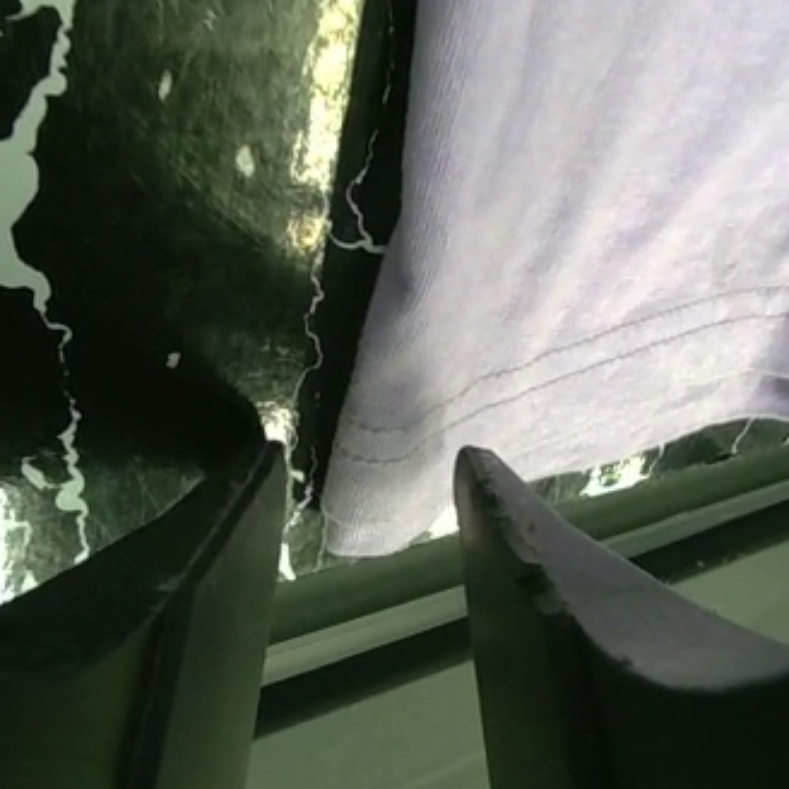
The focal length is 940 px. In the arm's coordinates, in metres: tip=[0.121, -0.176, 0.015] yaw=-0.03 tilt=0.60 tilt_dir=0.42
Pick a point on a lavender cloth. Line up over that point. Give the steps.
Lavender cloth: pixel (780, 49)
Spot straight below the gripper: (350, 456)
Gap right in the image ≈ 0.086 m
Gap up in the image ≈ 0.053 m
Image right, in the arm's axes = (cos(yaw), sin(yaw)) = (cos(-0.03), sin(-0.03)) = (1.000, -0.030)
Image up, in the arm's axes = (-sin(yaw), cos(yaw)) = (0.030, 1.000)
Move = gap right × image right + gap up × image up = 0.086 × (1.000, -0.030) + 0.053 × (0.030, 1.000) = (0.088, 0.050) m
Target = tip + move = (0.121, -0.176) + (0.088, 0.050) = (0.209, -0.126) m
Length of the move = √(0.088² + 0.050²) = 0.101 m
Lined up before moving (within 0.02 m)? 0.101 ≥ 0.02, so no
